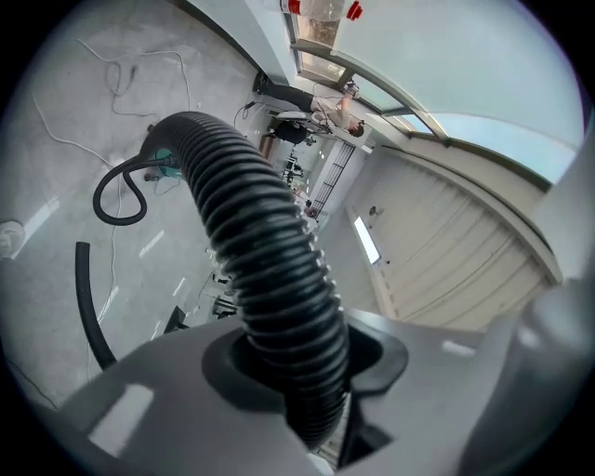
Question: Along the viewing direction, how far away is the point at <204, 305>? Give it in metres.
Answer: 2.43 meters

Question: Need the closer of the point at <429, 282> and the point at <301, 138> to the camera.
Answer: the point at <429, 282>

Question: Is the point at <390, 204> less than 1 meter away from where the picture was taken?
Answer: no

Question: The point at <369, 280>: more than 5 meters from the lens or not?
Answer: no

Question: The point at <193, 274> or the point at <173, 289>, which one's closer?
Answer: the point at <173, 289>

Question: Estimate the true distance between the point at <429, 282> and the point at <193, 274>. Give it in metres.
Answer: 3.13 meters

